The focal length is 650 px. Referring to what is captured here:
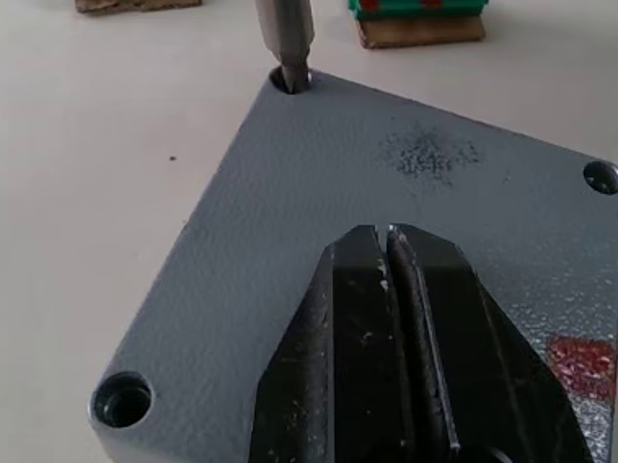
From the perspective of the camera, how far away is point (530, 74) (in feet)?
0.692

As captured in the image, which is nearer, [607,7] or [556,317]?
[556,317]

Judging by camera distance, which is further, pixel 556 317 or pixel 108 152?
pixel 108 152

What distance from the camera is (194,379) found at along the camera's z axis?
0.095 m

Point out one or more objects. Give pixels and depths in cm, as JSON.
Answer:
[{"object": "lid", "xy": [269, 245], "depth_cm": 10.7}]

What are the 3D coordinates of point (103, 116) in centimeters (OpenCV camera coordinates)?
(-6.1, -3.4, 19.1)

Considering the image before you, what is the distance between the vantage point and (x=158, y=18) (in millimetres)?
214

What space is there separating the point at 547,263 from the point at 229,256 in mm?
54

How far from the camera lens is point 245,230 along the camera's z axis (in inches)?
4.27

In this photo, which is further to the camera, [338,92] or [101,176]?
[101,176]

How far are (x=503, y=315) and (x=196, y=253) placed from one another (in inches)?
1.99

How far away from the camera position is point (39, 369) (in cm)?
15.1

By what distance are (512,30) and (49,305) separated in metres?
0.173

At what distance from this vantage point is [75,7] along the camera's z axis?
21.4cm

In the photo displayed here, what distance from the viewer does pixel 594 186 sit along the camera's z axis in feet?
0.398

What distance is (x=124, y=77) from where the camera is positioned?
0.200 meters

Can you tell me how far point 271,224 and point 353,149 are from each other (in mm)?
22

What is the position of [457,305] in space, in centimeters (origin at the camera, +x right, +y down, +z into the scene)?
(1.7, 0.9, 7.5)
